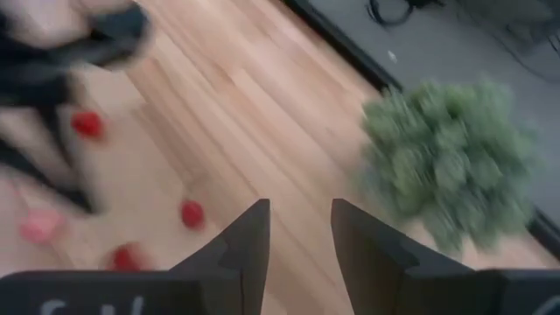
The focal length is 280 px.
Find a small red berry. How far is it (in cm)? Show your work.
Location: (191, 209)
Endpoints: (192, 201), (192, 227)
Apparent size = 227 - 201 = 26 px
True size: about 2.4 cm
Depth = focal length * true size / apparent size = 280 * 2.4 / 26 = 25.8 cm
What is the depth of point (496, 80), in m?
1.828
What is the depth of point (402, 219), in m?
0.238
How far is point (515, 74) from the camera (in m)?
1.901
